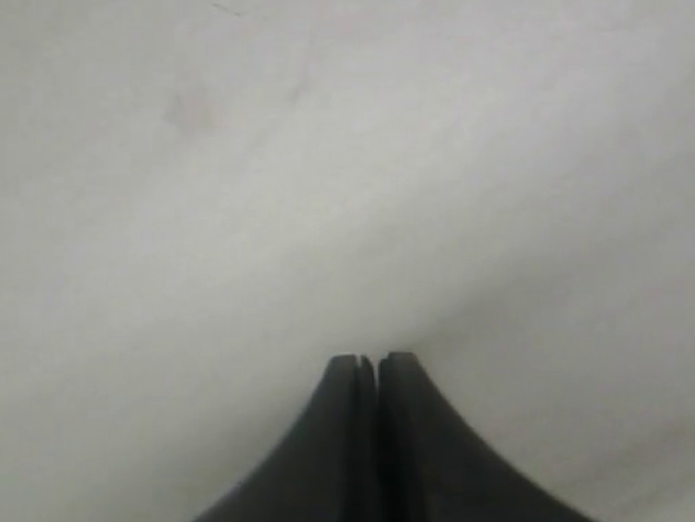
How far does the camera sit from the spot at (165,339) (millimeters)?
227
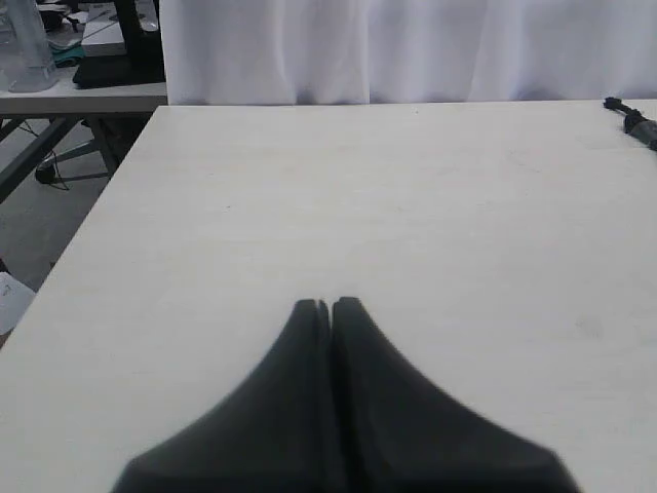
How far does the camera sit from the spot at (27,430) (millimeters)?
293
